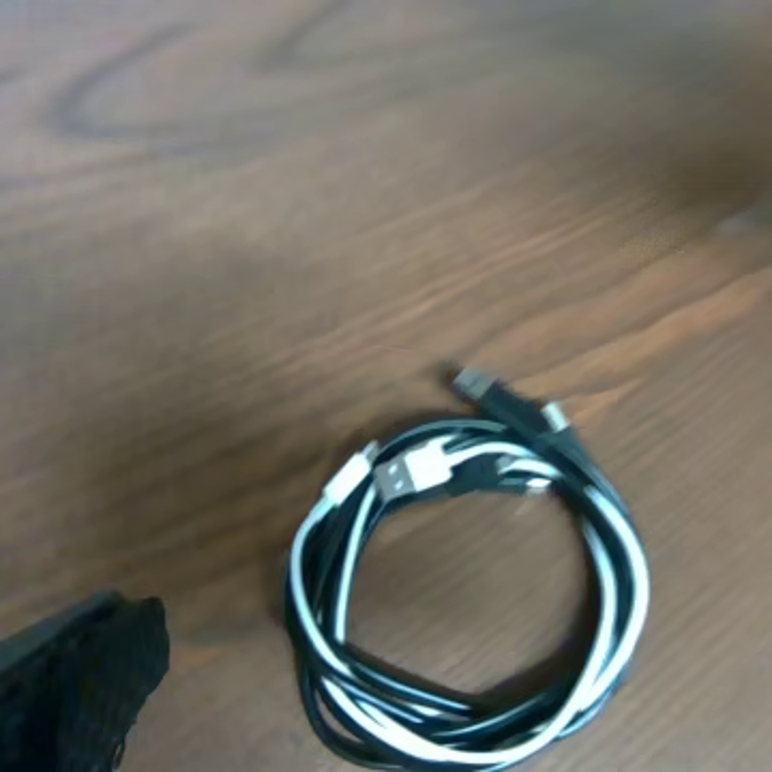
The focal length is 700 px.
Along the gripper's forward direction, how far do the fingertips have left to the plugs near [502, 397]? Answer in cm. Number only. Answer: 16.8
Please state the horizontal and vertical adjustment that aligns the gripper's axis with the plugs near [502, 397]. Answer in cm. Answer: 0.7 right, 4.9 down
